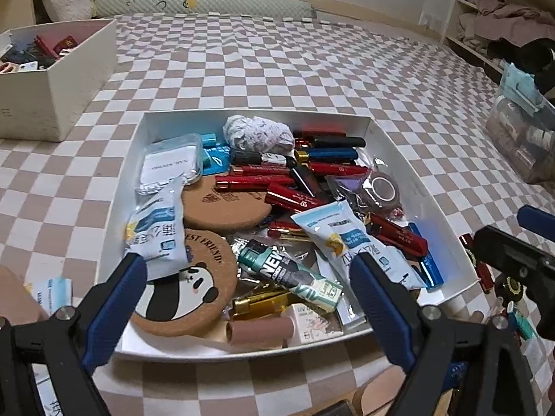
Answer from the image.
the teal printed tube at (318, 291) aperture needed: 21 mm
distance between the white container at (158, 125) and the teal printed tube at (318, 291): 260 mm
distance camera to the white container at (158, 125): 321 mm
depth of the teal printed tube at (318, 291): 178 mm
